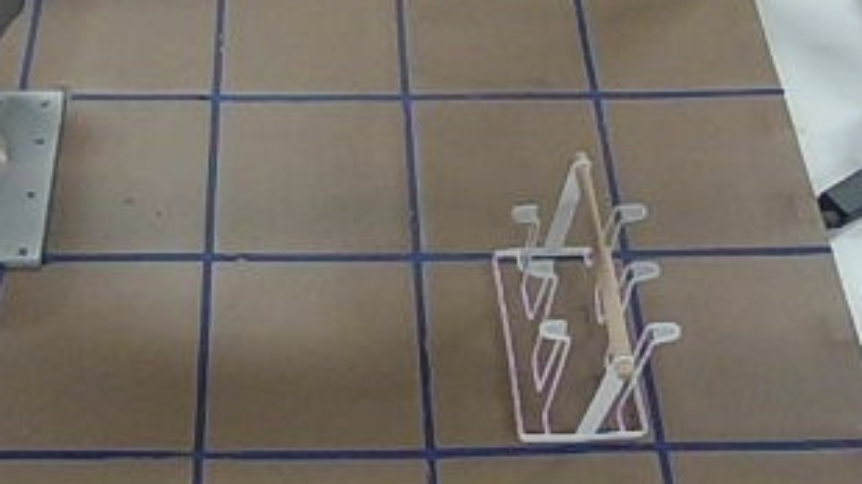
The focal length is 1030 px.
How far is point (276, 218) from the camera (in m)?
1.206
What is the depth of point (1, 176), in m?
1.193
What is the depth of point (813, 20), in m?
1.458
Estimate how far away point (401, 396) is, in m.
1.093
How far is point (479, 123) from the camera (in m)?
1.273
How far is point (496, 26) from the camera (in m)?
1.354
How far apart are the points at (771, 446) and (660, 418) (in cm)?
11.3
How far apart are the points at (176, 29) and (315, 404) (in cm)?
57.1
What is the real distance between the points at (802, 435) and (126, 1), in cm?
98.4
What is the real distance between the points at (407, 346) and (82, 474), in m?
0.370
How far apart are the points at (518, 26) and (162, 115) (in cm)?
48.3
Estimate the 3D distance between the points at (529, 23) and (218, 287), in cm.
56.5
